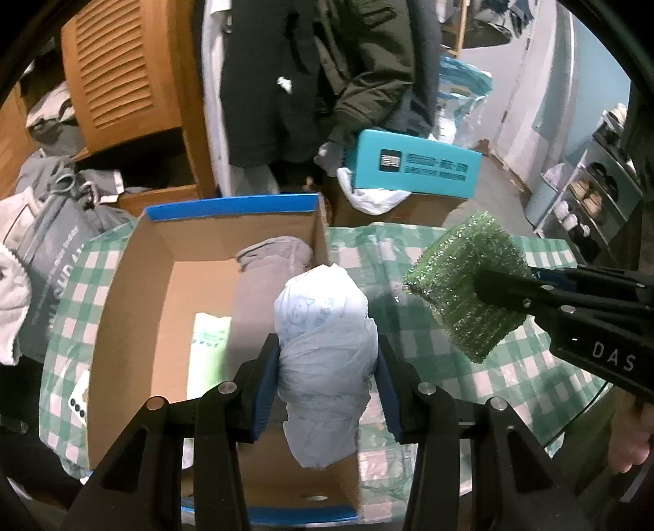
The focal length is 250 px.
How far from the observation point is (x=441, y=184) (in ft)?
1.791

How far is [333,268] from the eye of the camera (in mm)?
112

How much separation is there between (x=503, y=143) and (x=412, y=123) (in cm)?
156.6

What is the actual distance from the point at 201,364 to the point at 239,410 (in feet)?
0.737

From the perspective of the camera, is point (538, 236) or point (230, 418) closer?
point (230, 418)

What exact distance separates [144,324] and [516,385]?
513 mm

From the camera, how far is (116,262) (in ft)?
1.065

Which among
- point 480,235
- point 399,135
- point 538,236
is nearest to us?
point 480,235

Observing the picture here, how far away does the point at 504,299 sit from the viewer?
109mm

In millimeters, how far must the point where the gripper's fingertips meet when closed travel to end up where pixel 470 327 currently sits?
90

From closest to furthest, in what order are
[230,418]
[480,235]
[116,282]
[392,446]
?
[230,418] < [480,235] < [116,282] < [392,446]

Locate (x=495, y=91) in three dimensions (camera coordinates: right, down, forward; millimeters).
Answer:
(1170, -1266, 1065)

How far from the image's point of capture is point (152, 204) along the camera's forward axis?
2.251 feet

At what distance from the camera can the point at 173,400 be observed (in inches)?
8.94

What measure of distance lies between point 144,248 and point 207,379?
0.177 meters

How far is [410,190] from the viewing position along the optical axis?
0.549 m

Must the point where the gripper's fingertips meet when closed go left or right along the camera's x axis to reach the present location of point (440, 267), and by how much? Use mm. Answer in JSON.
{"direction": "right", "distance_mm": 65}

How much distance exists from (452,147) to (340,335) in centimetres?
59.6

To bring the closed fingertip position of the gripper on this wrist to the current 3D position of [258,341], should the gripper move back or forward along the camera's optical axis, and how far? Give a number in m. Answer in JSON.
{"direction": "forward", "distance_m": 0.109}

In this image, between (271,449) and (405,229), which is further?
(405,229)

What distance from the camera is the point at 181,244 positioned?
1.010ft

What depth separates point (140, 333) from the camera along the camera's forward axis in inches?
9.06

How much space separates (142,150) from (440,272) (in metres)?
1.118

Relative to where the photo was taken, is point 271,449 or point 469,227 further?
point 271,449

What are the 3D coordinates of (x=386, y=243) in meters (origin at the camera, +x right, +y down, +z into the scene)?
(0.090, -0.047, 0.362)

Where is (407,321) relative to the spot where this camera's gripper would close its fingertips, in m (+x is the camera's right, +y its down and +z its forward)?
(0.102, 0.023, 0.167)

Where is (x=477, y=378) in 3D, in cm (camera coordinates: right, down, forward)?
(20.4, 13.9, 27.1)
